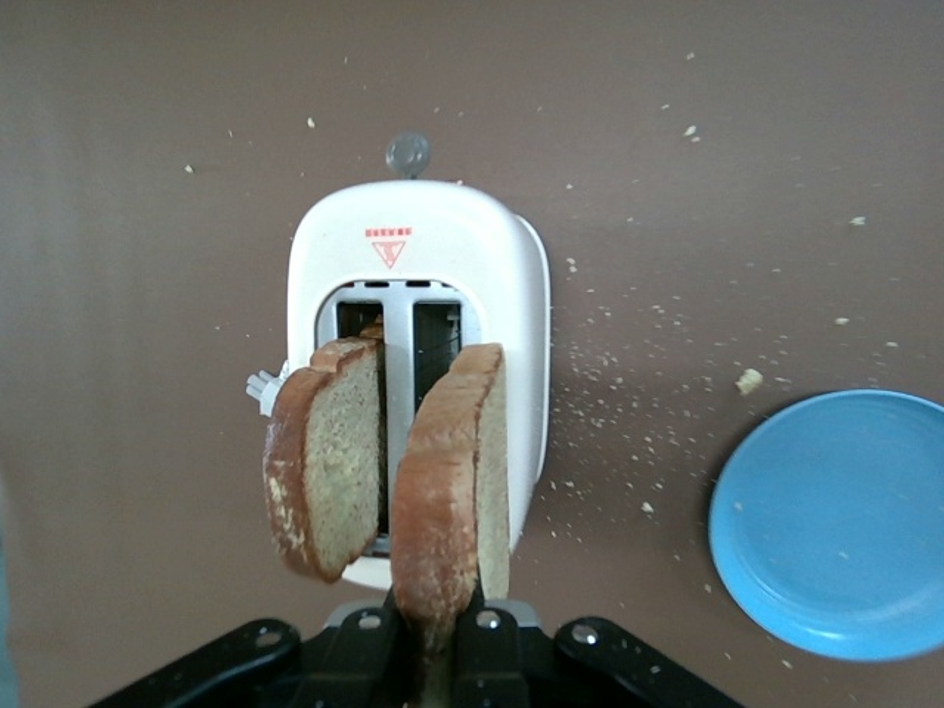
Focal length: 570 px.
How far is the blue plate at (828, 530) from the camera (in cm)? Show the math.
Physical size ≈ 19.3 cm
Opposite edges: (826, 394), (826, 655)
Size in the image = 655 - 394 = 261 px
Depth = focal length · physical size / size in the image = 570 · 19.3 / 261 = 42.1 cm
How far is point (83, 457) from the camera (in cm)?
53.1
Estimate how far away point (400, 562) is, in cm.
12.3
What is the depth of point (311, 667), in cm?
10.4
